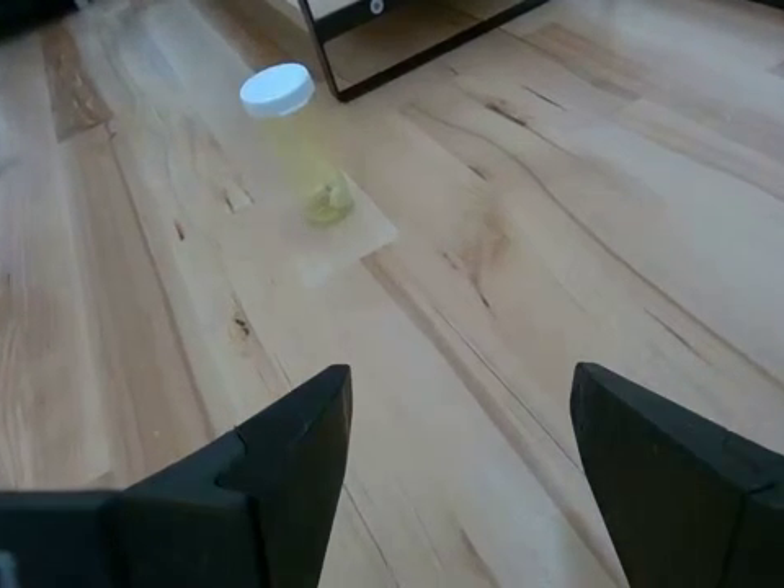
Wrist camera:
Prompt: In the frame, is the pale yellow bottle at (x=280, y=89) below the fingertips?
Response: no

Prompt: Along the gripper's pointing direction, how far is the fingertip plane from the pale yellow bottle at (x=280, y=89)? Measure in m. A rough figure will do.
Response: 0.11 m

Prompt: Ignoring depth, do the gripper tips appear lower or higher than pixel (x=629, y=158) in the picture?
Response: lower

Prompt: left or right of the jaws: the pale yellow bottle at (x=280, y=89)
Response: left

